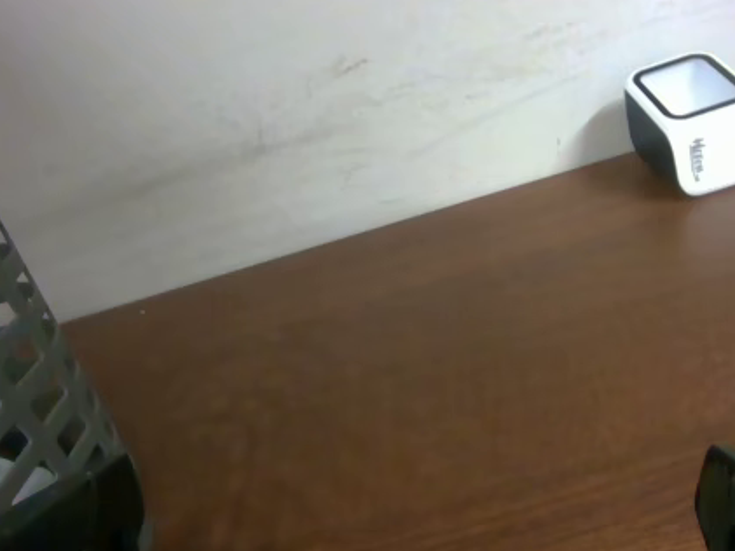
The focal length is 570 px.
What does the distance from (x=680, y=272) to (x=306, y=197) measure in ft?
1.289

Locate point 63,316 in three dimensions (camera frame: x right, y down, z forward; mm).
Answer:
(-371, 51, 731)

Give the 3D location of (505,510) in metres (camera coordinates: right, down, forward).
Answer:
(0.069, 0.117, 0.276)

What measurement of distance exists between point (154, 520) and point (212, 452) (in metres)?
0.055

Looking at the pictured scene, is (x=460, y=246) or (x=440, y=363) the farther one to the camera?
(x=460, y=246)

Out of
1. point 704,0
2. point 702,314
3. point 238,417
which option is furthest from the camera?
point 704,0

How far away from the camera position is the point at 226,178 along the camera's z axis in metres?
0.633

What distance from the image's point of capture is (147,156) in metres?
0.625

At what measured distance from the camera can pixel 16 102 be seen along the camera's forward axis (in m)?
0.608

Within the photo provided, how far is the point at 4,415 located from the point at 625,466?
0.955ft

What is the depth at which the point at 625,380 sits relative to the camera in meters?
0.318

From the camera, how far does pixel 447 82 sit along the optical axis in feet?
1.863

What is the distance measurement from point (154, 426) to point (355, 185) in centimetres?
31.5

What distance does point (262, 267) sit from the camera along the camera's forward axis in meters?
0.652

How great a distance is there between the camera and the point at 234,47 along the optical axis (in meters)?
0.567

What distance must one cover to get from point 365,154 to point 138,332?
0.995 ft

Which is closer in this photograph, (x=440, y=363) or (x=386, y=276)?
(x=440, y=363)

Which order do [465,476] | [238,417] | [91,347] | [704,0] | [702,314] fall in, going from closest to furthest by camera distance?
1. [465,476]
2. [702,314]
3. [238,417]
4. [704,0]
5. [91,347]

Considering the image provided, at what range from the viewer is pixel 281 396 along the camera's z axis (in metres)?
0.426

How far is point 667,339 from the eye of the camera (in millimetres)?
334

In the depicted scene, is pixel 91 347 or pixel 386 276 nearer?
pixel 386 276

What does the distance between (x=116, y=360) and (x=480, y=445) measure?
0.405 metres

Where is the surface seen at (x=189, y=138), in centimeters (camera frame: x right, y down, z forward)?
(-18.4, -14.3, 61.4)
